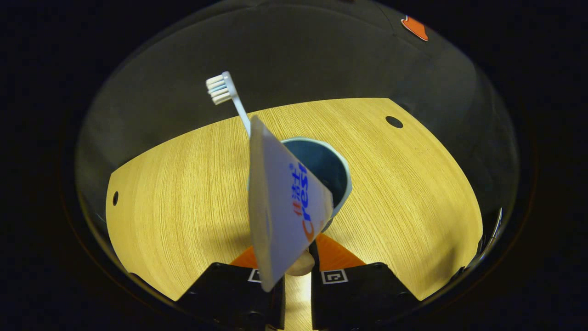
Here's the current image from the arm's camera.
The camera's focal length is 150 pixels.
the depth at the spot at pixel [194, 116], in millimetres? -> approx. 269 mm
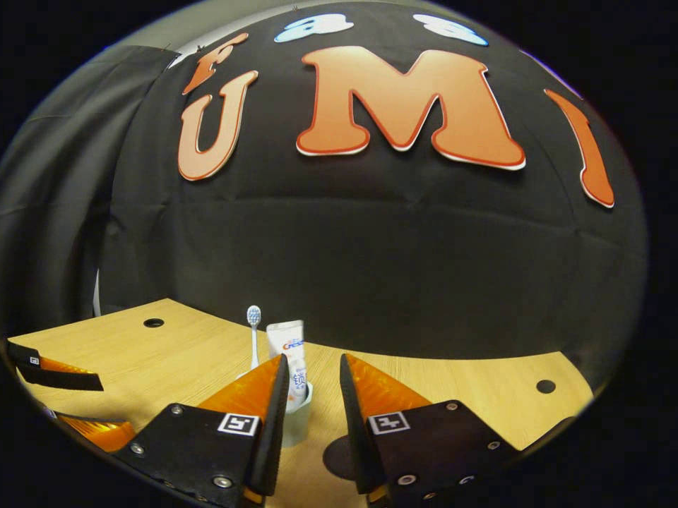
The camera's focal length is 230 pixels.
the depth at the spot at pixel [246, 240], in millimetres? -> approx. 392 mm
